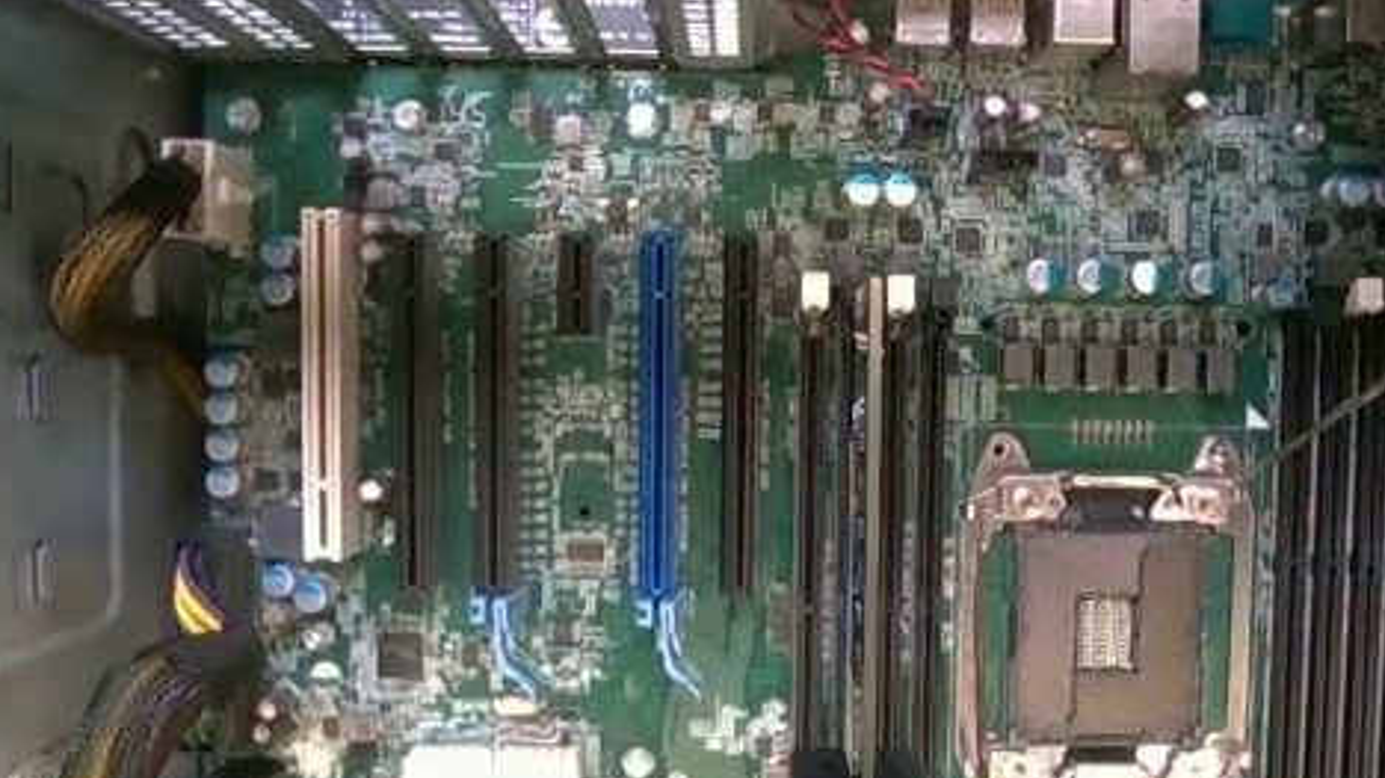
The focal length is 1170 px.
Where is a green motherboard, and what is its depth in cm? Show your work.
Position in the image: (489, 708)
Opposite edges: (214, 498), (1273, 470)
Apparent size = √((1273 − 214)² + (498 − 470)²) = 1059 px
True size ≈ 26.8 cm
Depth = focal length × true size / apparent size = 1170 × 26.8 / 1059 = 29.6 cm
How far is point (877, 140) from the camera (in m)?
0.29
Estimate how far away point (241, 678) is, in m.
0.24
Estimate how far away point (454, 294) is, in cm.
29.4
